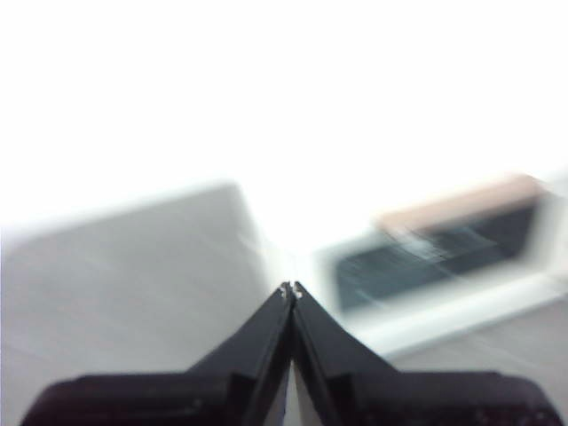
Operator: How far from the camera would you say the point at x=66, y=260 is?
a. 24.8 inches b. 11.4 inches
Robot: a
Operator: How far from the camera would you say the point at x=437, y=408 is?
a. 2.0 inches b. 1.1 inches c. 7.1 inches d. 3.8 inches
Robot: a
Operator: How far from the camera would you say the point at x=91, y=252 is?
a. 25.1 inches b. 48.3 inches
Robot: a
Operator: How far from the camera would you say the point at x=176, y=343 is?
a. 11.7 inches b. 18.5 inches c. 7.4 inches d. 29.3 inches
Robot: b
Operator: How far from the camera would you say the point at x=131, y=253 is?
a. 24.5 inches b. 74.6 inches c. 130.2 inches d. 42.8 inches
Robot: a
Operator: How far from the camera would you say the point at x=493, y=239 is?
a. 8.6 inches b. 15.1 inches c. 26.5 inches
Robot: b
